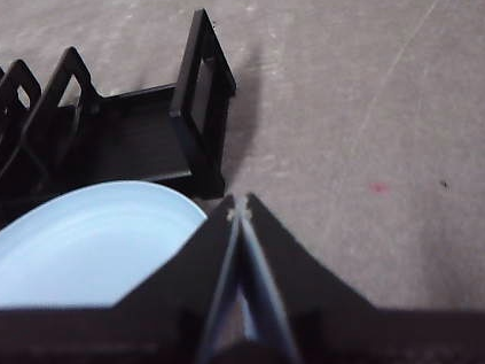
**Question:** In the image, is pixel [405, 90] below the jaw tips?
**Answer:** nope

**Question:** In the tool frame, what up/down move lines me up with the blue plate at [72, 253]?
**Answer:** down by 5.6in

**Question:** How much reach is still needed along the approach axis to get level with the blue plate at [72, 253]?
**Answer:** about 6.7in

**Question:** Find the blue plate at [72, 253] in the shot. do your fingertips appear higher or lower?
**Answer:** higher

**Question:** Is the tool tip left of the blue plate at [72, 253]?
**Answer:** nope

